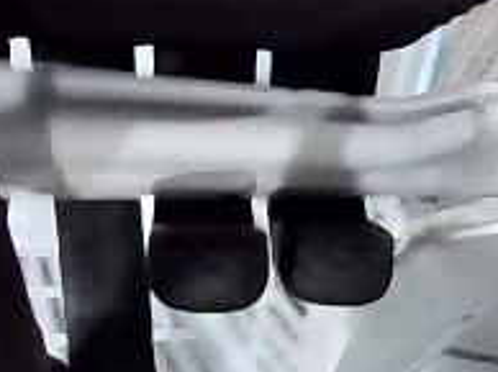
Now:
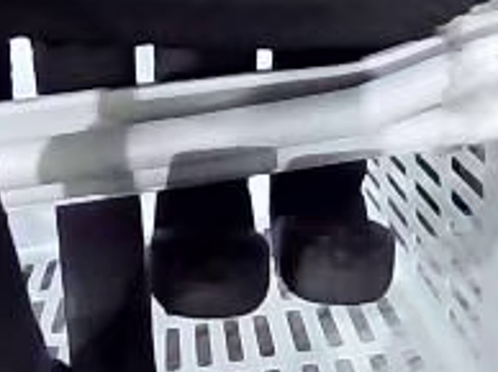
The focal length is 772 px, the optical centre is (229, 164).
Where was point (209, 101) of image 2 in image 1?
moved
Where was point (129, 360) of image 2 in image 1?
on the gripper
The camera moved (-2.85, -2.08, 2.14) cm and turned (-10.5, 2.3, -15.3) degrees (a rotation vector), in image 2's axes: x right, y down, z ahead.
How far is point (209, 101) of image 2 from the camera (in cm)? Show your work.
In image 1: it moved, so can't triangulate
Estimated depth ≈ 8.7 cm
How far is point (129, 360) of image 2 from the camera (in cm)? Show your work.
In image 1: it moves with the camera, so can't triangulate
Estimated depth ≈ 10.6 cm
